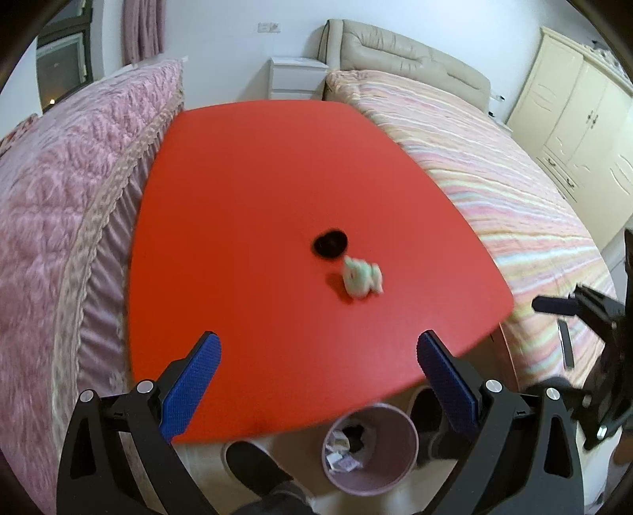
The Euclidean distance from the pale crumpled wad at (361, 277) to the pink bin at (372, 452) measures 22.0 inches.
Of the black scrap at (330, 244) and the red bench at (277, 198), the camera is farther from the red bench.
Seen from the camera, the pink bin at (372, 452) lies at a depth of 20.0 inches.
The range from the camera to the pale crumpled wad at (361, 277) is 9.7 inches.
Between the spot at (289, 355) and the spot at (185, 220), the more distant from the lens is the spot at (185, 220).
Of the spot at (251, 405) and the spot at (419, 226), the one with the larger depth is the spot at (419, 226).
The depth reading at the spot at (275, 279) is 10.2 inches.
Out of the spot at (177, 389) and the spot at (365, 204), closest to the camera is the spot at (177, 389).
